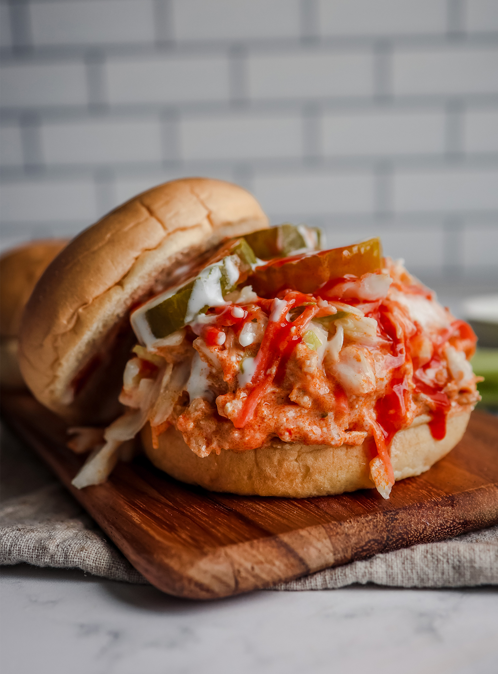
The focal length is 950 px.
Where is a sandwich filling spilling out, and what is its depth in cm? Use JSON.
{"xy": [288, 356], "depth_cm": 29.8}
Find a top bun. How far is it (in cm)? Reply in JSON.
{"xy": [118, 283], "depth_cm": 31.3}
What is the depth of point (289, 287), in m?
0.32
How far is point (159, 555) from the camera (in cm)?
26.8
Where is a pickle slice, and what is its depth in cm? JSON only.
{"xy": [316, 268], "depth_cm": 31.1}
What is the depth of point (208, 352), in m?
0.30
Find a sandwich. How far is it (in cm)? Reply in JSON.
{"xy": [246, 350], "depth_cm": 30.0}
